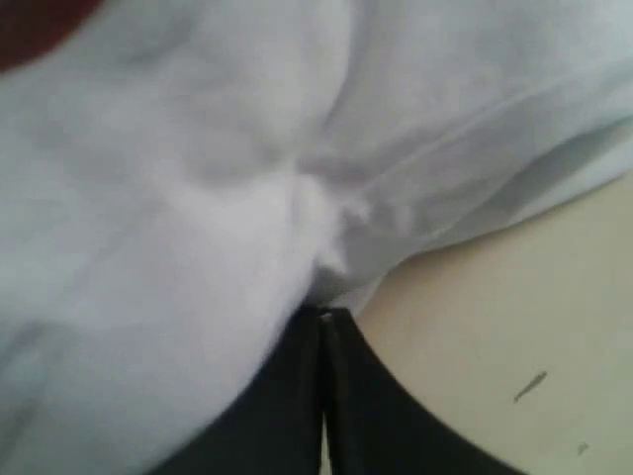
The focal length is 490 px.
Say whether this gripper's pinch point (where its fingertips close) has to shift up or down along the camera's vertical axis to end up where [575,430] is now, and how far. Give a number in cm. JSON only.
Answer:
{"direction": "down", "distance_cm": 3.7}

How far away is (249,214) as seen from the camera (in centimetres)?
10.5

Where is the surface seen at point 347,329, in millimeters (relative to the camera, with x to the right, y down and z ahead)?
(7, 24, 102)

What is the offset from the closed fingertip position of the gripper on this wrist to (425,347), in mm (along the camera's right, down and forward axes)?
(30, 6, 21)

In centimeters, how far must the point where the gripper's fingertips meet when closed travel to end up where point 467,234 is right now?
5.1

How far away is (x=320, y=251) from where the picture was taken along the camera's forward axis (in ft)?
0.38

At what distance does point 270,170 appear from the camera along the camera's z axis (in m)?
0.11

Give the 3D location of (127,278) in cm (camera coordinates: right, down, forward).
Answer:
(-3.7, 1.2, 9.6)

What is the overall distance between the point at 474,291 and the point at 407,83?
0.07 metres

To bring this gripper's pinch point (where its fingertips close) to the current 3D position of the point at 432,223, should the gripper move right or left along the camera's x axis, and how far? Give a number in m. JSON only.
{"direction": "right", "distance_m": 0.028}

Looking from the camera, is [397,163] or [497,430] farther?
[497,430]

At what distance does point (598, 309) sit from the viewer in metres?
0.16

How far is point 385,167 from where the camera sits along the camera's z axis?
11.3 centimetres

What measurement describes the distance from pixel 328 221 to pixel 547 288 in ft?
0.26

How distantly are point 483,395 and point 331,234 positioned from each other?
0.07m

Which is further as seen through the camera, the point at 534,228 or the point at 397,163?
the point at 534,228

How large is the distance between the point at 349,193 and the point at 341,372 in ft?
0.14

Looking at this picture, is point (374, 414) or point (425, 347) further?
point (425, 347)

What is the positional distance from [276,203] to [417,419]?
0.178 feet

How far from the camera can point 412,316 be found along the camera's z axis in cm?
13.9

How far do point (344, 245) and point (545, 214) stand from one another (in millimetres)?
69

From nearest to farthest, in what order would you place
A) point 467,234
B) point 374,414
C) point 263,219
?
point 374,414, point 263,219, point 467,234

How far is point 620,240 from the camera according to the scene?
0.513ft

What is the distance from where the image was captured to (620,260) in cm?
15.7

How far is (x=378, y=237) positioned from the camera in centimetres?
11.9

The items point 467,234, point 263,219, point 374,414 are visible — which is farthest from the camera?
point 467,234

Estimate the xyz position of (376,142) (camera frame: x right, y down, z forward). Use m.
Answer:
(0.014, -0.017, 0.110)
